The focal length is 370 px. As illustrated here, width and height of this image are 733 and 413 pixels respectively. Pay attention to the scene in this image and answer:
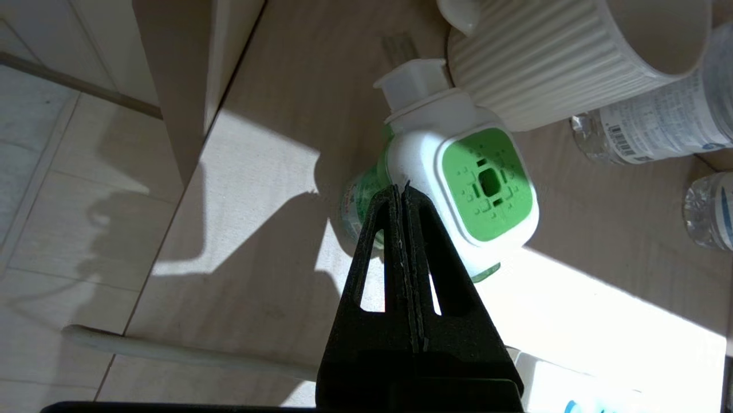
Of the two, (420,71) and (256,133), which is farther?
(256,133)

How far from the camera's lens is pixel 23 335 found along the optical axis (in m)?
0.713

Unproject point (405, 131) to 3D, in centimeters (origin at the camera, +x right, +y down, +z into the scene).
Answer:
(1.3, -2.8, 12.8)

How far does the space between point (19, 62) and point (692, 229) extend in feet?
3.663

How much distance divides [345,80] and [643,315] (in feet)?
0.942

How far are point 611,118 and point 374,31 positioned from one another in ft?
0.536

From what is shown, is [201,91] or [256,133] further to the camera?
[256,133]

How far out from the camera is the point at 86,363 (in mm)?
748

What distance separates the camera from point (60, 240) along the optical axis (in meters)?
0.753

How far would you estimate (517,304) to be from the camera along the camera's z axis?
0.782ft

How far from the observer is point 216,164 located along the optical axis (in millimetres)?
173

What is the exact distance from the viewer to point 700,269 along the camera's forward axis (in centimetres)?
32.4

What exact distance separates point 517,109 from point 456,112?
9.7cm

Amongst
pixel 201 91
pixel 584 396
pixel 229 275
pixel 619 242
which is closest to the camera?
pixel 201 91

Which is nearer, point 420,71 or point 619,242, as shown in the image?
point 420,71

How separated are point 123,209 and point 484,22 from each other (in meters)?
0.848

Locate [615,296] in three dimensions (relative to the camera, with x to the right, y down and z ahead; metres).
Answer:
(0.186, 0.064, 0.277)

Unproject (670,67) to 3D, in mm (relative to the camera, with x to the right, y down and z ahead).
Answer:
(140, -67, 171)

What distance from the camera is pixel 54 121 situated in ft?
2.576

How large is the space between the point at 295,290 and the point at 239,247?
1.34 inches

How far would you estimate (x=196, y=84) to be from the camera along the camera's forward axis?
0.116m

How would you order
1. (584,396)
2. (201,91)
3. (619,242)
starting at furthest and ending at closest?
(619,242), (584,396), (201,91)

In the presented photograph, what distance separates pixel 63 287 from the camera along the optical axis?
0.743 m
